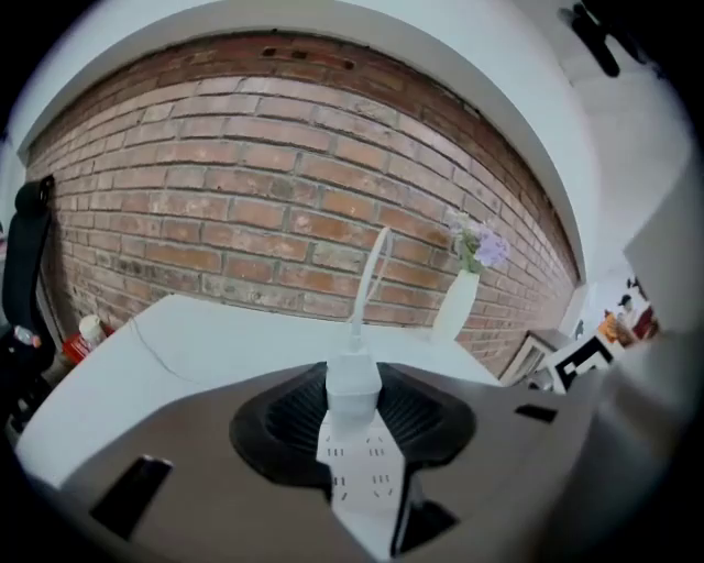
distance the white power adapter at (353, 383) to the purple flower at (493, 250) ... 382 millimeters
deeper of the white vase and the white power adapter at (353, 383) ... The white vase
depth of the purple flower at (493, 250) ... 284 millimeters
